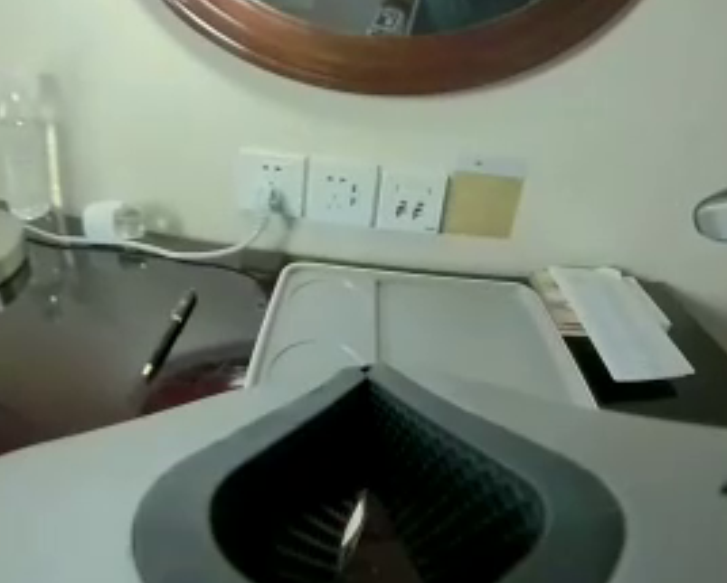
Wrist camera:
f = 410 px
Assess if the pen at x=169, y=334 is at a larger distance from the camera than the notepad at x=619, y=318.
Answer: nope
How far from the pen at x=169, y=334 is the notepad at x=619, y=318?
Answer: approx. 533 millimeters
From point x=476, y=486, how far is point x=74, y=380?
Answer: approx. 398 millimeters
Looking at this photo, what's the depth of point x=354, y=242?
Answer: approx. 586 millimeters
point x=74, y=380 or point x=489, y=193 nearer to camera
Answer: point x=74, y=380
